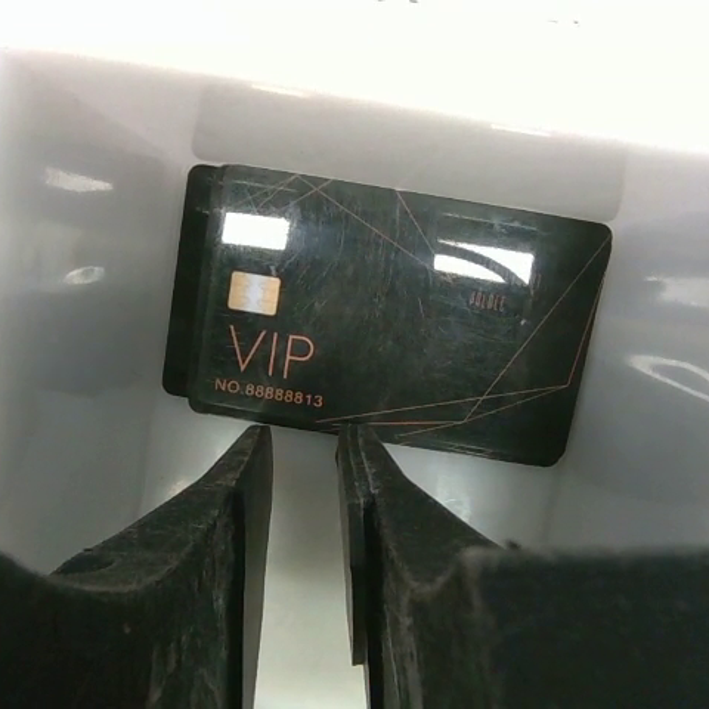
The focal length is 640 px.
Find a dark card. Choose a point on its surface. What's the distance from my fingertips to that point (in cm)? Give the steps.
Where the fingertips would meet: at (307, 438), depth ≈ 14.9 cm
Dark card: at (390, 310), depth ≈ 14.4 cm
Ahead = object depth − fingertip depth = 14.4 − 14.9 = -0.5 cm
Right of the fingertips ≈ 1.9 cm
Down from the fingertips ≈ -2.9 cm
Straight-line distance = √(ahead² + right² + down²) = √((-0.5)² + 1.9² + (-2.9)²) = 3.5 cm
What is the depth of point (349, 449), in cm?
12.6
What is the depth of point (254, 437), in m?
0.133
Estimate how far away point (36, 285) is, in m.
0.094
